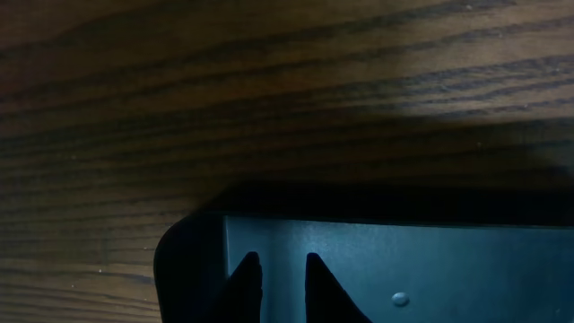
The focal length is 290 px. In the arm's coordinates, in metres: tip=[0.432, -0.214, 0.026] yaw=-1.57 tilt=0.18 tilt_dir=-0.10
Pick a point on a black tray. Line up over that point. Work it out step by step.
Black tray: pixel (448, 260)
Spot straight below the gripper: (284, 225)
Gap right in the picture ≈ 0.072 m
Gap up in the picture ≈ -0.016 m
Picture right, in the arm's axes = (cos(yaw), sin(yaw)) = (cos(-1.57), sin(-1.57)) = (0.001, -1.000)
Picture up, in the arm's axes = (-sin(yaw), cos(yaw)) = (1.000, 0.001)
Move = gap right * picture right + gap up * picture up = 0.072 * (0.001, -1.000) + (-0.016) * (1.000, 0.001) = (-0.016, -0.072) m
Target = tip + move = (0.432, -0.214) + (-0.016, -0.072) = (0.416, -0.286) m
Distance to move = sqrt((-0.016)^2 + (-0.072)^2) = 0.074 m
Lined up already (within 0.02 m)? 0.074 >= 0.02, so no
